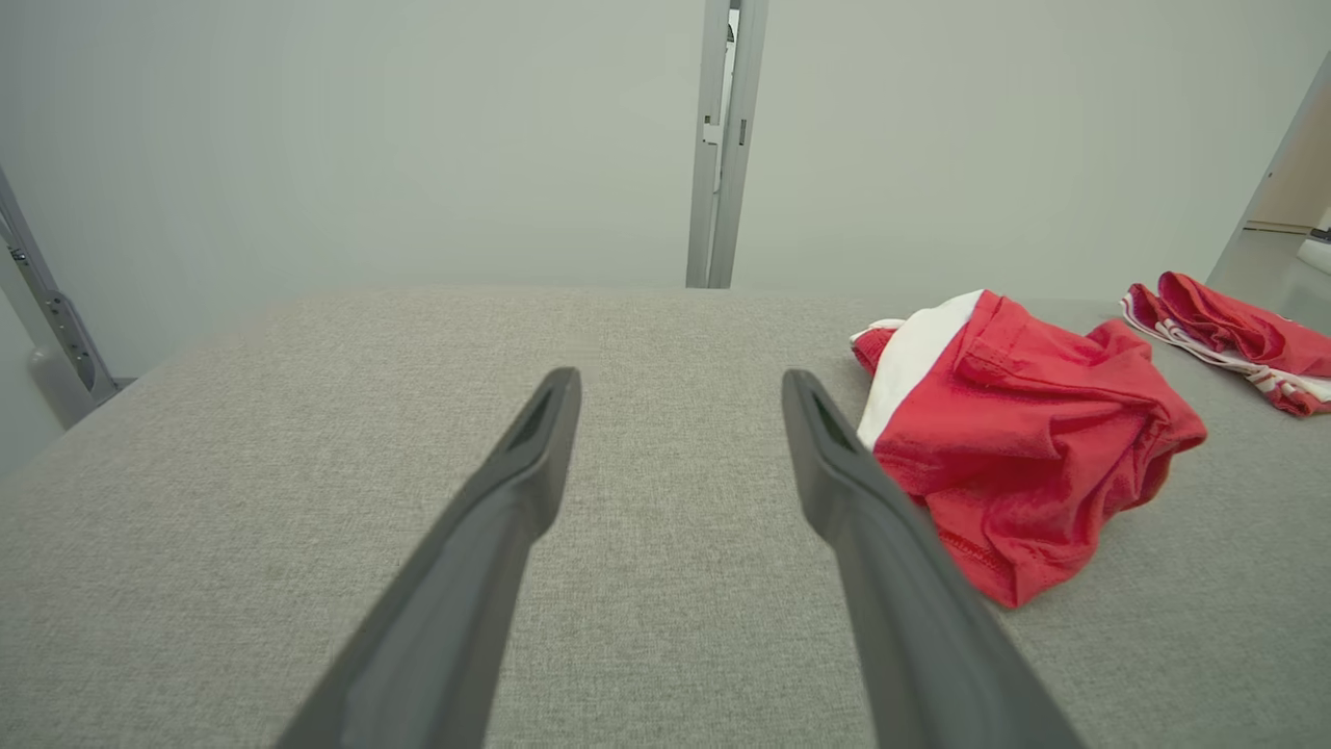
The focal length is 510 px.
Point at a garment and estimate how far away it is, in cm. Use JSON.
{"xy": [1023, 436], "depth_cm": 22.3}
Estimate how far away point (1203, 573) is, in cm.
24.0
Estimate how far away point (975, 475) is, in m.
0.24
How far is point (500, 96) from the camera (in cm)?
68.6
